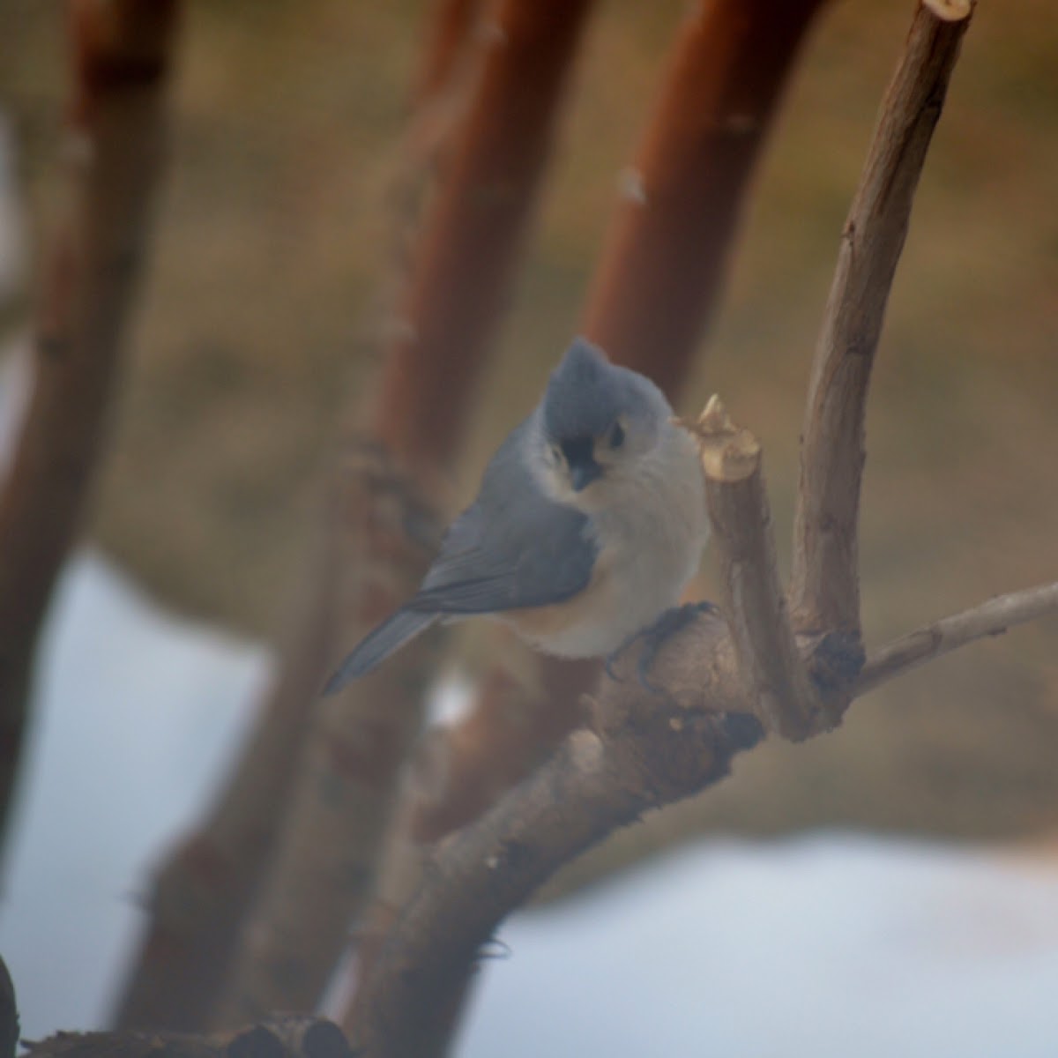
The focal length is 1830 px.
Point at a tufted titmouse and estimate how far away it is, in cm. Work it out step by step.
Location: (569, 523)
Endpoints: (324, 691), (674, 421)
Apparent size = √((674 - 324)² + (691 - 421)²) = 442 px
True size ≈ 12.1 cm
Depth = focal length · true size / apparent size = 1830 · 12.1 / 442 = 50.1 cm
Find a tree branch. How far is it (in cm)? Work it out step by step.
Location: (751, 577)
Endpoints: (713, 398), (793, 739)
Apparent size = √((793 - 713)² + (739 - 398)²) = 350 px
True size ≈ 8.1 cm
Depth = focal length · true size / apparent size = 1830 · 8.1 / 350 = 42.4 cm
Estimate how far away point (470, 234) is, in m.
0.646
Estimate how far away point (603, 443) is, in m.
0.482
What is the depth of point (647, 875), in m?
0.569
